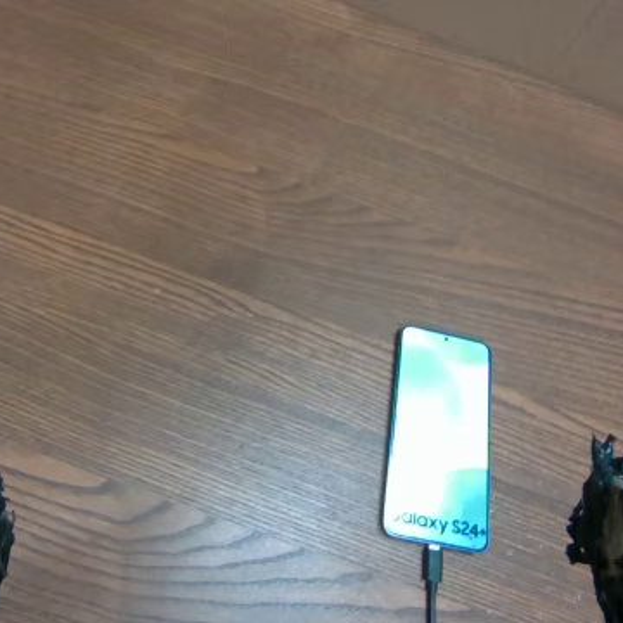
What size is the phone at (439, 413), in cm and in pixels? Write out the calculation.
True span ≈ 15.5 cm
Edges: (435, 544), (443, 335)
Span in pixels = sqrt((443 - 435)^2 + (544 - 335)^2) = 209 px
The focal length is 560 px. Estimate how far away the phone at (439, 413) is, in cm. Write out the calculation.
Distance = focal length * true span / span in pixels = 560 * 15.5 / 209 = 41.5 cm
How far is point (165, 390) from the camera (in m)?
0.396
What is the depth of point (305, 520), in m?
0.376
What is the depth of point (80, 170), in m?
0.460
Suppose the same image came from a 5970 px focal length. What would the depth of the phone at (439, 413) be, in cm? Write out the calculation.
Distance = focal length * true span / span in pixels = 5970 * 15.5 / 209 = 442.8 cm
